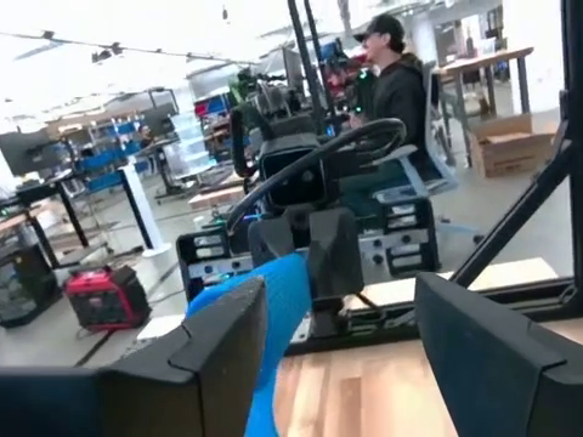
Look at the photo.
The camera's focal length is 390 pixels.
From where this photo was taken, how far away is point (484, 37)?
4.32 meters
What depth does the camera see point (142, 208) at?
3.97 meters
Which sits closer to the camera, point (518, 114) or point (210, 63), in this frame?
point (518, 114)
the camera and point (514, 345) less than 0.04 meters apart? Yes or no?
no
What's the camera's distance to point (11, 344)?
2.99 meters
